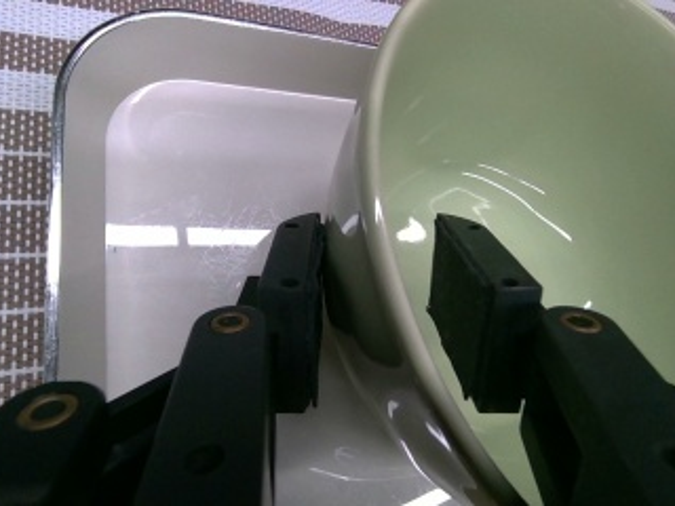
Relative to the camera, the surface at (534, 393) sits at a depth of 2.8 inches.
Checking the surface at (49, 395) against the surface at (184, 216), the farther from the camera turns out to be the surface at (184, 216).
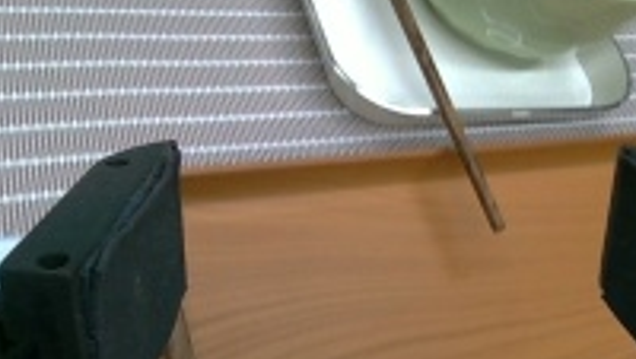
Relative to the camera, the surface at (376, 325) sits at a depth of 8.4 inches.
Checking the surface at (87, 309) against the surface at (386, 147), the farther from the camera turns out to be the surface at (386, 147).
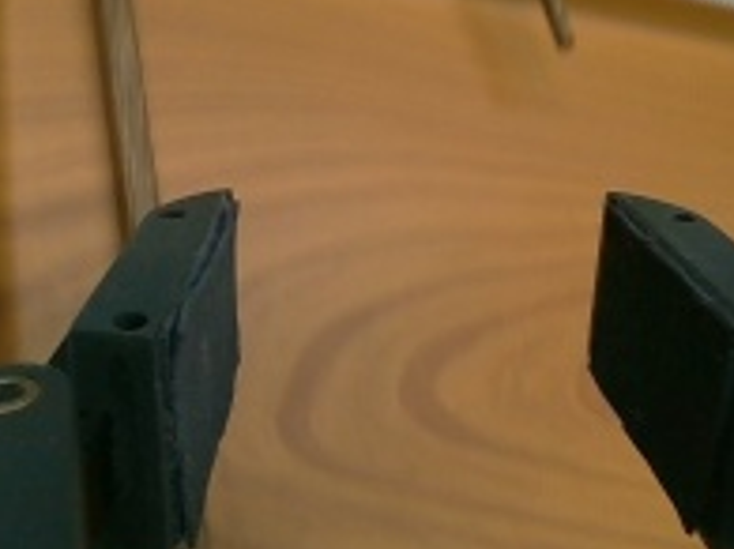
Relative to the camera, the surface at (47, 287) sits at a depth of 5.5 inches.
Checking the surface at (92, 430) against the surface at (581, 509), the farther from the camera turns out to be the surface at (581, 509).
